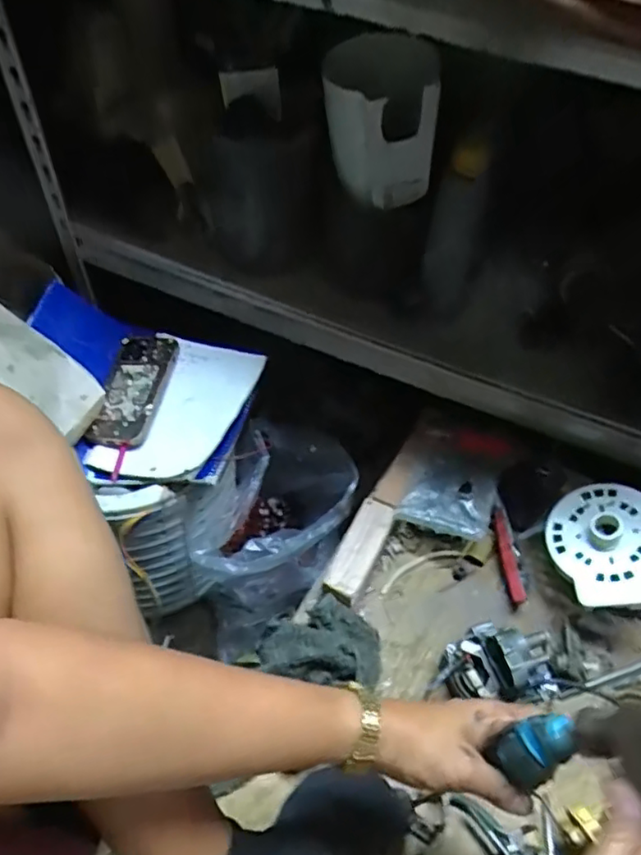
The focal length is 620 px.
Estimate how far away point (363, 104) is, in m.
0.634
